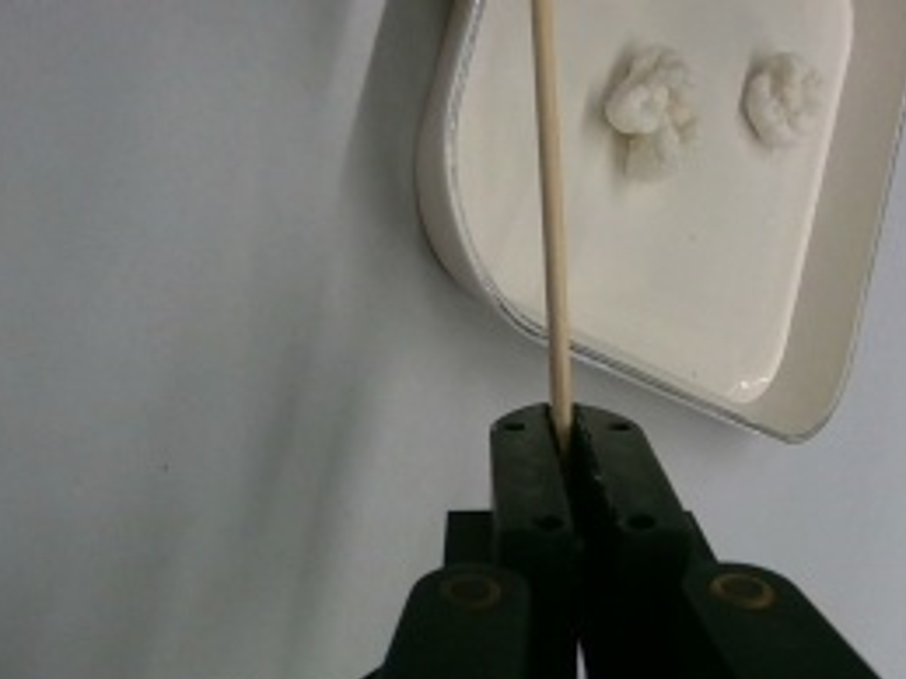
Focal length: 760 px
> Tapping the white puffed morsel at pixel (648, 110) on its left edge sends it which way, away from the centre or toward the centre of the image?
away from the centre
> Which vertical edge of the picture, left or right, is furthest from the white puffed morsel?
left
